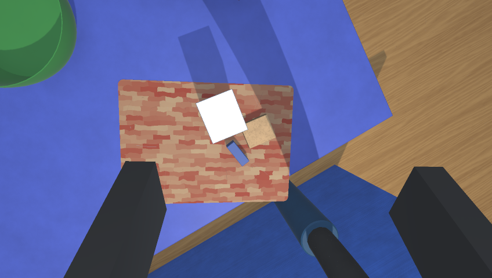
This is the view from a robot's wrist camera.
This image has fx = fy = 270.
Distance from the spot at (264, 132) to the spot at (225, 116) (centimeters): 17.0 centimetres
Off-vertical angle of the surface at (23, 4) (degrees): 90°
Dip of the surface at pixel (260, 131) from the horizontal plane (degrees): 0°
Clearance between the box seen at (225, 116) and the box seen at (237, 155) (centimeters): 3.3 centimetres
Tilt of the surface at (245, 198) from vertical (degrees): 90°
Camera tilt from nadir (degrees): 11°
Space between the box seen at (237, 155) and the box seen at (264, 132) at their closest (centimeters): 1.6 centimetres
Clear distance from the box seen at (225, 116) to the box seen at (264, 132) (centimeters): 0.8 centimetres
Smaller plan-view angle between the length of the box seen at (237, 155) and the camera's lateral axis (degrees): 52°
